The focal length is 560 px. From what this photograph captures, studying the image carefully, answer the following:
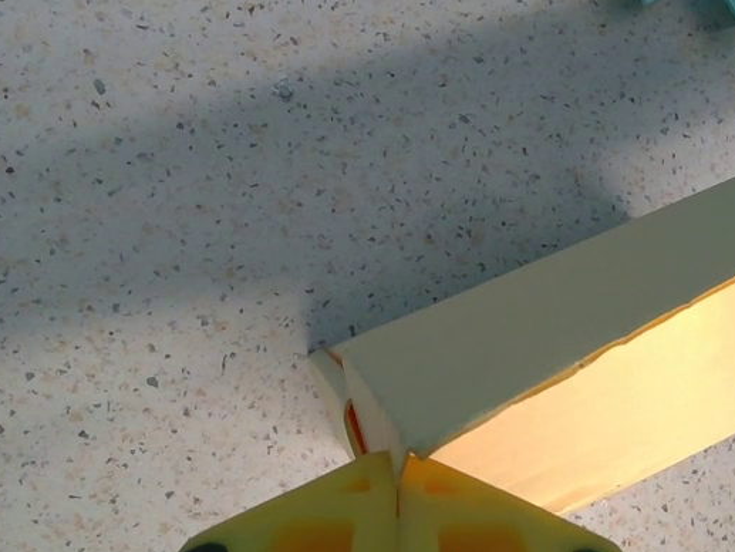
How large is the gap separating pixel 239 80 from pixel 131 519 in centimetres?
16.1

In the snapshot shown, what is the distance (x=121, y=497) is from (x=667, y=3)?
306 mm

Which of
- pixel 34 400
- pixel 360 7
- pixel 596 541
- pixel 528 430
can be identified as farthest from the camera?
pixel 360 7

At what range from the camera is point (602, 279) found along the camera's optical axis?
116mm

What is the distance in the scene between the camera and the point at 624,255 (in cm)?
12.2

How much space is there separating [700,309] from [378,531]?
3.08 inches

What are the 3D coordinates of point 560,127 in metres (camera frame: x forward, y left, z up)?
(0.234, -0.083, 0.064)

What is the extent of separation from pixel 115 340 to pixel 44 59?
0.329ft

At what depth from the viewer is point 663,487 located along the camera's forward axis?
235 mm

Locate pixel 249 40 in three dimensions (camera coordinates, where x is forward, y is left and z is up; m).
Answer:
(0.210, 0.044, 0.088)

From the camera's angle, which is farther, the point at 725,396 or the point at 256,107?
the point at 256,107

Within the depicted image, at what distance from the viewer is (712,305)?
0.106 metres

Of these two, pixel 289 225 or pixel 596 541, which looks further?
pixel 289 225

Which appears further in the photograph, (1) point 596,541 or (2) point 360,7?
(2) point 360,7

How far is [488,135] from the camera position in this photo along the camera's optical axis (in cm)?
22.7

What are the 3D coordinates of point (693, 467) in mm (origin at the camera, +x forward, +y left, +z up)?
(238, -146, -86)

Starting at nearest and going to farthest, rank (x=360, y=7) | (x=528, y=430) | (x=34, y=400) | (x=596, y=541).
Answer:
(x=596, y=541) < (x=528, y=430) < (x=34, y=400) < (x=360, y=7)

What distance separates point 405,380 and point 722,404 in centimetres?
7.6

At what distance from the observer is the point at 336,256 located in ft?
0.695

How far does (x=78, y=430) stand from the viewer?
191 mm

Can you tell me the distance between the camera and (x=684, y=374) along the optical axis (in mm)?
110

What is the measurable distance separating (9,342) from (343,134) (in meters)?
0.137

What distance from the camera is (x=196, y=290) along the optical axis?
20.1cm
